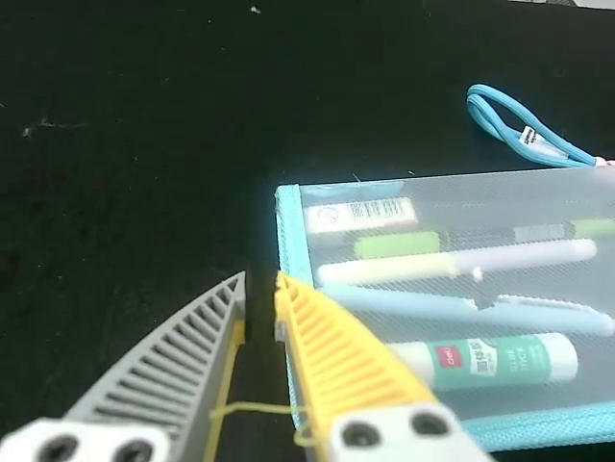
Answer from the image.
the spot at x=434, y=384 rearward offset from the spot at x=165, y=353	3 inches
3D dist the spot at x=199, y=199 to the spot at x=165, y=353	7 inches
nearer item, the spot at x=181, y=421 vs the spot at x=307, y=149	the spot at x=181, y=421
